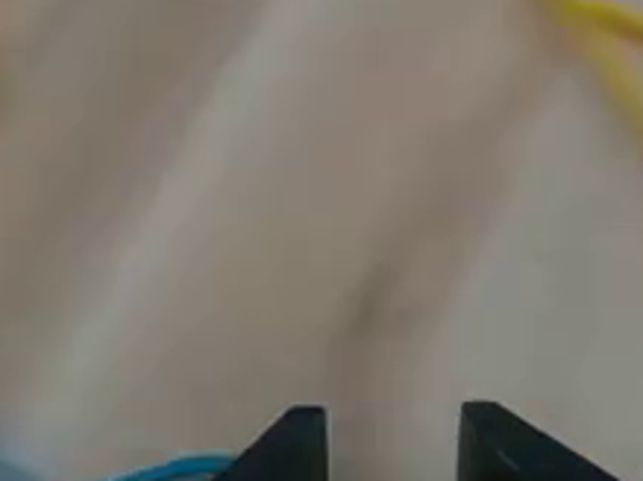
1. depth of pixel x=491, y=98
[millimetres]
That's 142 millimetres.
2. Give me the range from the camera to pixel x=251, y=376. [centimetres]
Pixel x=251, y=376 sits about 12.6 centimetres away.
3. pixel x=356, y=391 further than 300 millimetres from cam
no
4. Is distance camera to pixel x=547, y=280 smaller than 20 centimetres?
yes
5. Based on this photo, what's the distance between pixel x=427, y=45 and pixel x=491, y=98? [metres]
About 0.013 metres, straight-line.
